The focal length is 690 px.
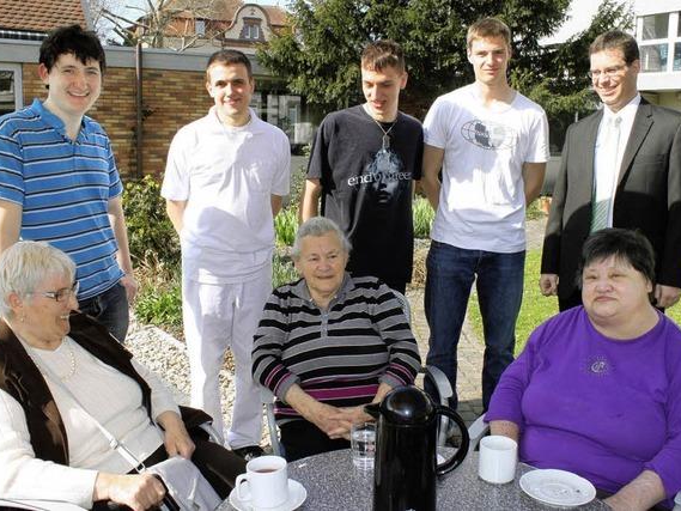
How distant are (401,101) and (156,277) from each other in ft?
34.5

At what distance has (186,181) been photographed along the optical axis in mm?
3452

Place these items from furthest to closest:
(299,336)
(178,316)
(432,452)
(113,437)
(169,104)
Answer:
(169,104)
(178,316)
(299,336)
(113,437)
(432,452)

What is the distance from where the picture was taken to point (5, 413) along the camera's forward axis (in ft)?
6.63

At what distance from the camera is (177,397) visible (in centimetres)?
450

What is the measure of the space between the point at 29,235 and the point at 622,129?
8.71 ft

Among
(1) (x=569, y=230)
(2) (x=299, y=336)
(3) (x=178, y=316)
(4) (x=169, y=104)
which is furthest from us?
(4) (x=169, y=104)

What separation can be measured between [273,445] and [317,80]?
42.9 ft

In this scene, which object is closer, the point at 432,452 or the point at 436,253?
the point at 432,452

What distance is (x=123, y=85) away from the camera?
1301 cm

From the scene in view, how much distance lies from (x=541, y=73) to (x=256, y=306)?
44.4 ft

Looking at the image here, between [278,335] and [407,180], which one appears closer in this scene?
[278,335]

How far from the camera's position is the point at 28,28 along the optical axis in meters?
12.8

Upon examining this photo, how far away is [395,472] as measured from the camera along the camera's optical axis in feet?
5.18

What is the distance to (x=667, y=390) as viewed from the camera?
2197mm

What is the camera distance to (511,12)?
1438cm

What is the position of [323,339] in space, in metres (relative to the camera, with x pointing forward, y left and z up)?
(2.84, 0.07, -0.35)

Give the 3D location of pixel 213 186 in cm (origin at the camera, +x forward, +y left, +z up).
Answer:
(337, 62, 34)

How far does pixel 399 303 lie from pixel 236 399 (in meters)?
1.15

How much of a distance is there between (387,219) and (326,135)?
53 centimetres

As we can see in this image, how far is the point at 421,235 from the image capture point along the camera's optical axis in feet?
33.1

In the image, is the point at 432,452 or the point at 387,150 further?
the point at 387,150

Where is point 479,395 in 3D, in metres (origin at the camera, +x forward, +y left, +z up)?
(4.61, -0.93, -0.94)
